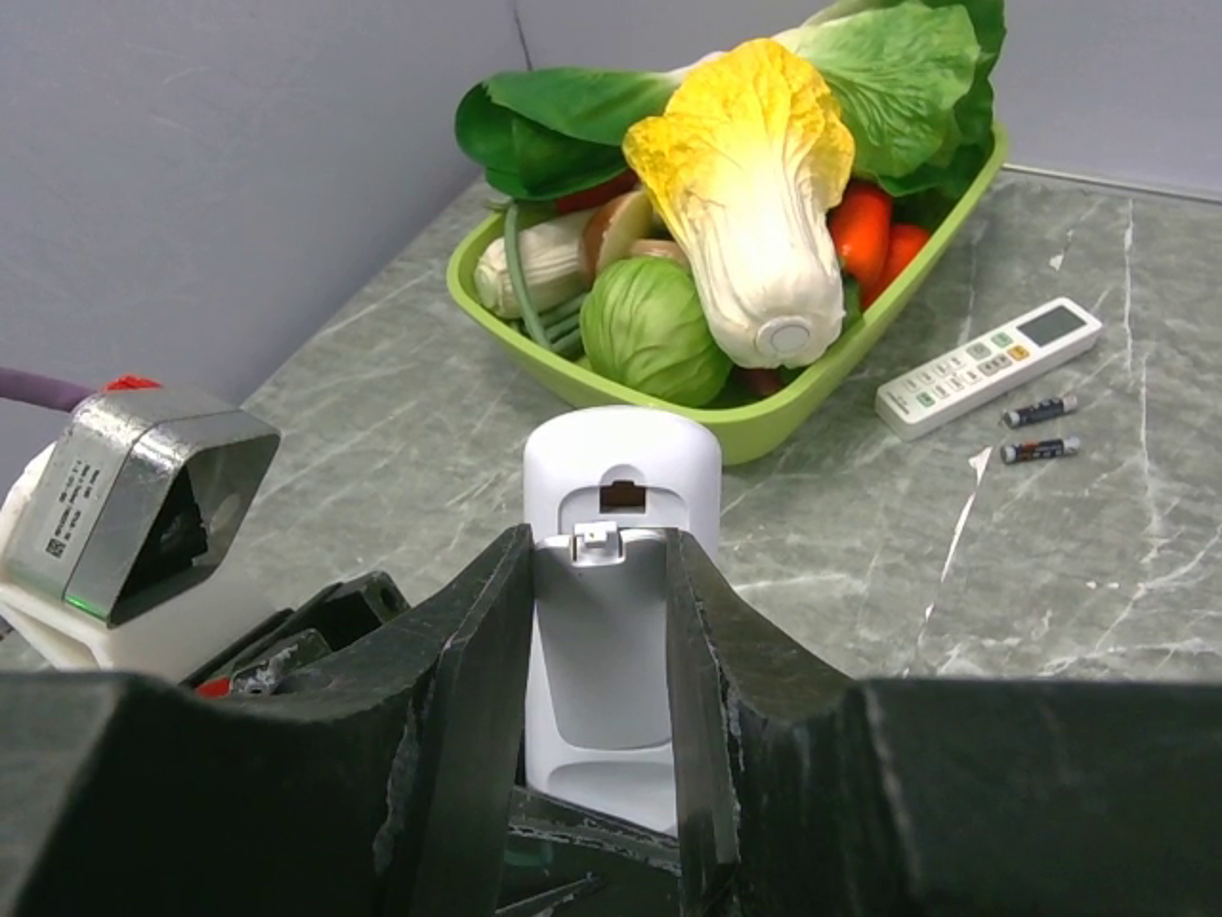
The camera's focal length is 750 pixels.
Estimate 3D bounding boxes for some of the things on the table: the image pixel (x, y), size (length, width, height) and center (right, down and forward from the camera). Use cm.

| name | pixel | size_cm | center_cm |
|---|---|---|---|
| green plastic basket | [751, 430] | [34.5, 16.9, 8.1] | [5.8, -6.3, 47.6] |

